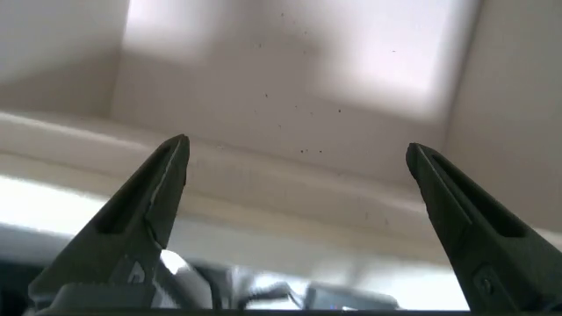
Question: Range to the point at 335,18?
Answer: about 27.7 cm

Question: Range to the point at 429,55?
Answer: about 27.1 cm

